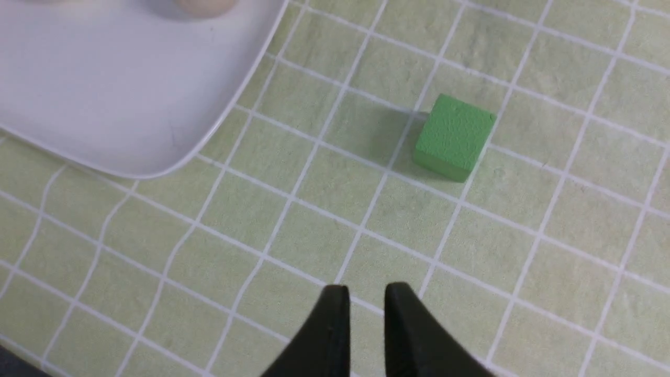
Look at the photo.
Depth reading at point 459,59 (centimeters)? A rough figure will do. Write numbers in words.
Thirty-one centimetres.

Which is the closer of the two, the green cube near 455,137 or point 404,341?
Point 404,341.

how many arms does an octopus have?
eight

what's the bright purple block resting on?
the block is green, and it's on the cloth

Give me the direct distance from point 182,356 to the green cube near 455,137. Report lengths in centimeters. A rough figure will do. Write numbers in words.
Twenty-one centimetres.

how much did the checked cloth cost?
can't tell from the photo

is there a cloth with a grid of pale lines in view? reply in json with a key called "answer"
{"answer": "yes"}

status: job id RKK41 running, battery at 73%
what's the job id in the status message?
RKK41

